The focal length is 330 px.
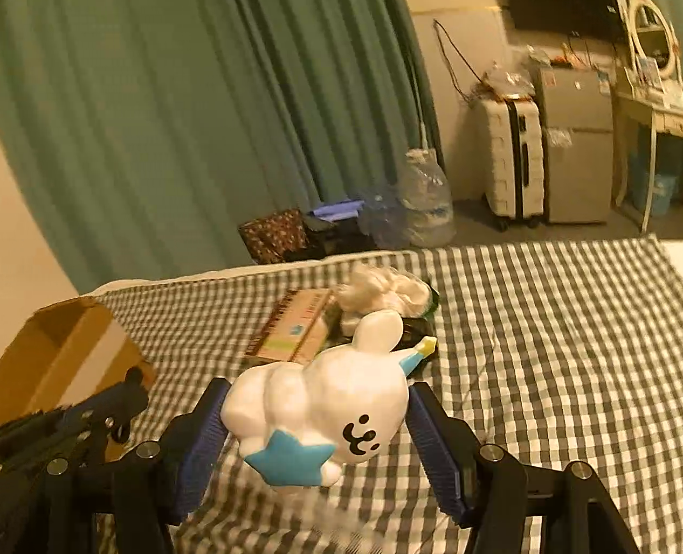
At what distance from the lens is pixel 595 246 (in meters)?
0.339

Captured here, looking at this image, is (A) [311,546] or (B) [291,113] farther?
(B) [291,113]

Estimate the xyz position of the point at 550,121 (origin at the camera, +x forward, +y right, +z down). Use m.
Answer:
(1.109, 0.905, -0.680)

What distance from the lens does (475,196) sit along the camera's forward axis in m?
1.777

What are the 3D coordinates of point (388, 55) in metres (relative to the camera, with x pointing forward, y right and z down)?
(1.485, 0.271, -1.193)

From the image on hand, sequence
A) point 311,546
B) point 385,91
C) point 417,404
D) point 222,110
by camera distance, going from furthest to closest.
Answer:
point 385,91
point 222,110
point 311,546
point 417,404

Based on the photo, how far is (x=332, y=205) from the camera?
203.9cm

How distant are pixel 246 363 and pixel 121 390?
223 millimetres

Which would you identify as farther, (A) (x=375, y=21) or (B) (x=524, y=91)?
(A) (x=375, y=21)

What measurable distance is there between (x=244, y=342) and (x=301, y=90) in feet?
5.725

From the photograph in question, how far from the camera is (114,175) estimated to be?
2.656 ft

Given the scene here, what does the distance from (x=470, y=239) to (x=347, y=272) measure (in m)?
1.215

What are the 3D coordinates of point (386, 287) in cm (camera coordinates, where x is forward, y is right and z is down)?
(31.9, 4.3, 1.0)

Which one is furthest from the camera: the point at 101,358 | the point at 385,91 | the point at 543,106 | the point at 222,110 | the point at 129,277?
the point at 385,91

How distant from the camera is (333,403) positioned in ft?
0.306

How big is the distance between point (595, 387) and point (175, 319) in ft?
1.808

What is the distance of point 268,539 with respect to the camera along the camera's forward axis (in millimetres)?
195

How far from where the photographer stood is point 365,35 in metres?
1.432

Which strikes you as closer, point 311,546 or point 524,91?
point 311,546

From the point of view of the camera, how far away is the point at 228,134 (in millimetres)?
1394

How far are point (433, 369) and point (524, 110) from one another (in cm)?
133.8

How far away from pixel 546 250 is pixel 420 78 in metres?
1.539

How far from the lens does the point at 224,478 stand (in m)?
0.252
